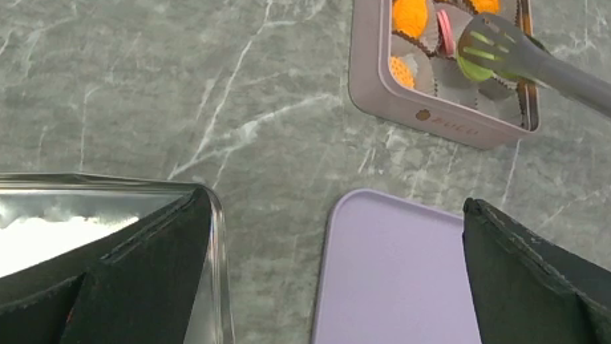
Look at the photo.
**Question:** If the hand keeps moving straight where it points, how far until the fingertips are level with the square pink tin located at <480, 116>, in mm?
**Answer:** Roughly 231 mm

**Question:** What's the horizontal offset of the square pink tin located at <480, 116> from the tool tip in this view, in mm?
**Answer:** Right 112 mm

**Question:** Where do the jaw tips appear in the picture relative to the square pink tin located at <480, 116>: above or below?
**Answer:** Below

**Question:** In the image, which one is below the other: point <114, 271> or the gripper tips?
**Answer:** Point <114, 271>

